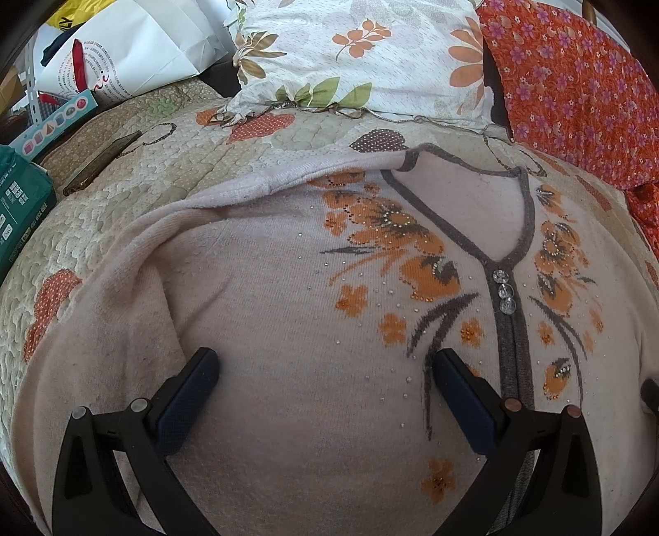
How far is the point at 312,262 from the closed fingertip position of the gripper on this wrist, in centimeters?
4.5

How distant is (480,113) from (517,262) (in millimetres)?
304

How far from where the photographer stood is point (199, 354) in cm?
9.3

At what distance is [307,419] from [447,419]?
59 millimetres

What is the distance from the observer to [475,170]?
0.210 metres

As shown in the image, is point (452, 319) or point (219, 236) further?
point (219, 236)

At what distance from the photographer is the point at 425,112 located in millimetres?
278

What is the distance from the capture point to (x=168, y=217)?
12.5 cm

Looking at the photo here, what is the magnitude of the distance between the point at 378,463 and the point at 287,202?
0.556 feet

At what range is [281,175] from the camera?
15.3cm

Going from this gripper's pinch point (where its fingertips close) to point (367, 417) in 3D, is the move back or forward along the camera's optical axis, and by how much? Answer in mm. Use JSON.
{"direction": "back", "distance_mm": 40}

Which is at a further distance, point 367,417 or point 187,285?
point 187,285

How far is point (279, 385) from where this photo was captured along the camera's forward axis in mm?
101

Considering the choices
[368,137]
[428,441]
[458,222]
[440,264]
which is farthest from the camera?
[368,137]

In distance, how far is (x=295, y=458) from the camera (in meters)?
0.079

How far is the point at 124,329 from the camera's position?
8.6 centimetres

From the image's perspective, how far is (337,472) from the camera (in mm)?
75

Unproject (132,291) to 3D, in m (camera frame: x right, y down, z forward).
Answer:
(-0.094, 0.008, 0.097)

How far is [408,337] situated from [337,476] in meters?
0.069

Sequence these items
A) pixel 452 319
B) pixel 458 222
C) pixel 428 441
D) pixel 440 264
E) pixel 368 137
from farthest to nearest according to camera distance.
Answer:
pixel 368 137
pixel 458 222
pixel 440 264
pixel 452 319
pixel 428 441

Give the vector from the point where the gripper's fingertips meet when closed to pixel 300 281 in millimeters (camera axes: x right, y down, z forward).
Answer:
(-14, -32, 7)

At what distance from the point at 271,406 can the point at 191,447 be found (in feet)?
0.134

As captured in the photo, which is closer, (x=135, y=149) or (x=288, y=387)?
(x=288, y=387)

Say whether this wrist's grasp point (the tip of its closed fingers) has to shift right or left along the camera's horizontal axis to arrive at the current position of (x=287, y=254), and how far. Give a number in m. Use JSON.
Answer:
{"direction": "left", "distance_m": 0.023}

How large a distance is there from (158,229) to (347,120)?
262 mm

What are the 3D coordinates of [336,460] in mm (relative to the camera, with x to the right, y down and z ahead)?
(4, 71, 79)

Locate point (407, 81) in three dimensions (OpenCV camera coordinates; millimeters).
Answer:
(108, -255, 249)
